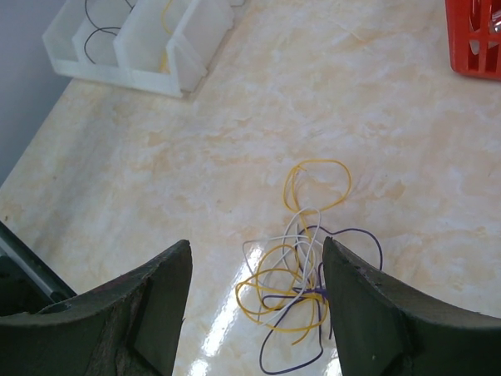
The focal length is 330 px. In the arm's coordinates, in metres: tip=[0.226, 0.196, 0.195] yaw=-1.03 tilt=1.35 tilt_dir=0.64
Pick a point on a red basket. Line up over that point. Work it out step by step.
Red basket: at (484, 51)
Where the gripper would land: (339, 303)
Gap right in the picture: about 0.158 m
Gap up in the picture: about 0.192 m
Picture right, in the arm's axes = (cos(yaw), sin(yaw)) = (cos(-1.03), sin(-1.03)) = (0.515, -0.857)
Picture up, in the arm's axes = (-sin(yaw), cos(yaw)) = (0.857, 0.515)
Move = gap right * picture right + gap up * picture up = 0.158 * (0.515, -0.857) + 0.192 * (0.857, 0.515) = (0.246, -0.037) m
Goal = tip + move = (0.226, 0.196) + (0.246, -0.037) = (0.472, 0.159) m
Length of the move = sqrt(0.246^2 + (-0.037)^2) = 0.249 m
Lined up already (within 0.02 m)? 0.249 >= 0.02, so no
